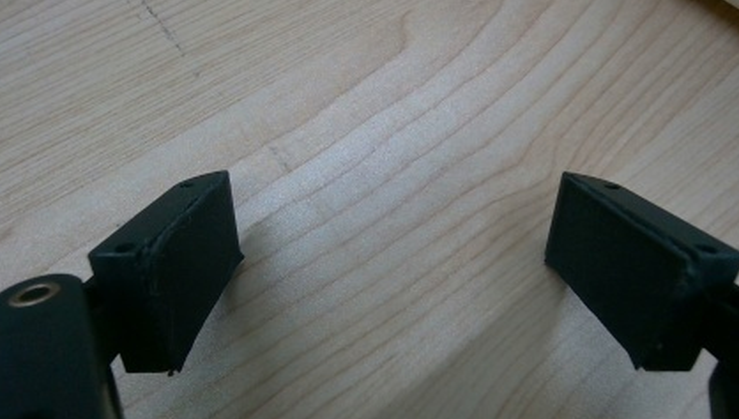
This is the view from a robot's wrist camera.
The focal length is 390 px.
In this image, the depth of the spot at pixel (649, 264) is roughly 65 mm.
The spot at pixel (380, 99) sits deeper in the scene than the spot at pixel (402, 271), by 22 mm.
In camera coordinates, the spot at pixel (105, 60) has a depth of 126 mm.
By my estimate, the spot at pixel (474, 248) is 103 mm from the camera.
The estimated depth of the spot at pixel (662, 319) from the camera is 63 mm.
The range from the camera to the spot at pixel (621, 386) is 90 mm.
Measured point to point, the spot at pixel (380, 99) and the spot at pixel (402, 271) are 56 mm apart.
